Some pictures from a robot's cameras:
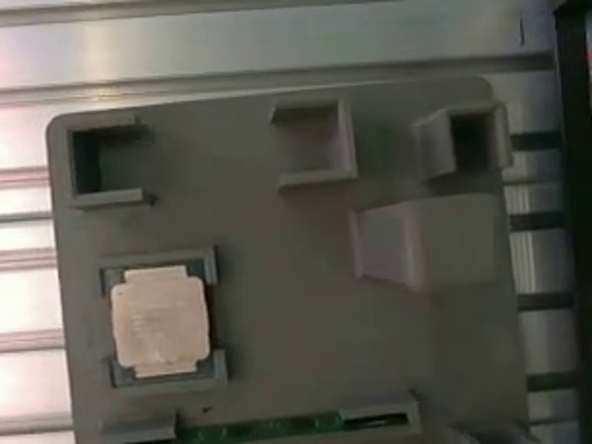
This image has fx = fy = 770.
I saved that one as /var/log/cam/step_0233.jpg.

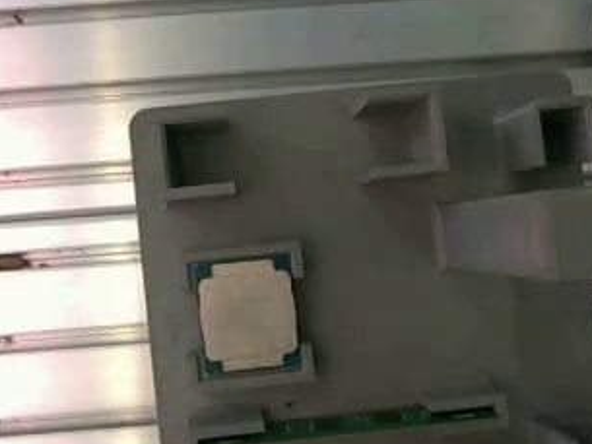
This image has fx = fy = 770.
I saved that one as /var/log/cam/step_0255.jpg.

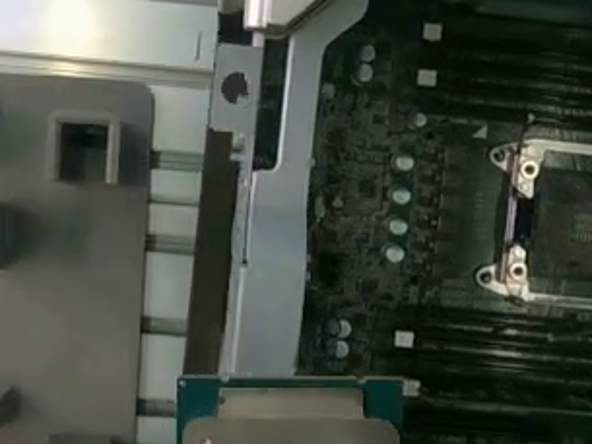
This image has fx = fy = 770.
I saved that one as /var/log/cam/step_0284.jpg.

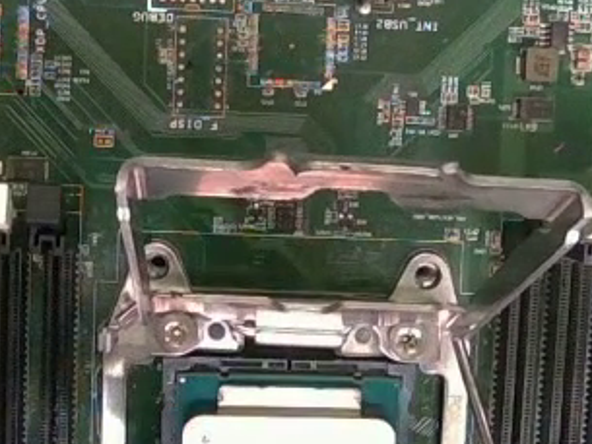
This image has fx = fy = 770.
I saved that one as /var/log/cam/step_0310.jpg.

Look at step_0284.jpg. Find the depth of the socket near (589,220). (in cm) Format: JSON {"value_cm": 36.5}
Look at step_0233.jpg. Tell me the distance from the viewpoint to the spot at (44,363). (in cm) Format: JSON {"value_cm": 36.4}
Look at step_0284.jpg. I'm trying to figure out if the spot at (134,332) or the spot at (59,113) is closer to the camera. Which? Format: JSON {"value": "spot at (59,113)"}
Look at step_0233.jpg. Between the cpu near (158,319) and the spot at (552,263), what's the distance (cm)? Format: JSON {"value_cm": 19.5}
